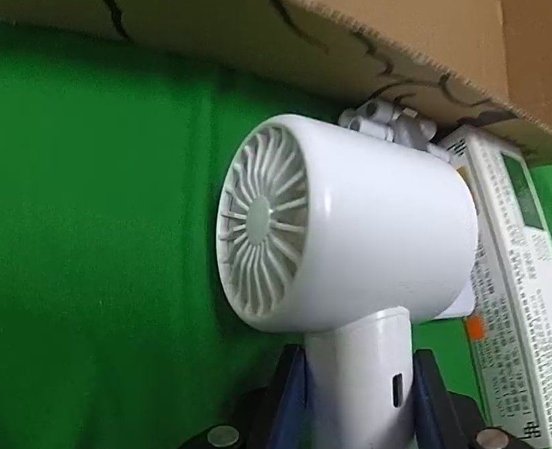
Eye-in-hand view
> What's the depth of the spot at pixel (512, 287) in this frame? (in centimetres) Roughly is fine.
17
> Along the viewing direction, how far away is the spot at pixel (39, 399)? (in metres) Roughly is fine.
0.10
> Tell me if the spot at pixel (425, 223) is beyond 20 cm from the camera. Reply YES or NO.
NO
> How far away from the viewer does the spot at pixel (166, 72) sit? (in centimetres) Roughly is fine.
16
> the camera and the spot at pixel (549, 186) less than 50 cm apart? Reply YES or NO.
YES
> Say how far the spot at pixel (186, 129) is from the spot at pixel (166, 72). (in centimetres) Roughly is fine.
3
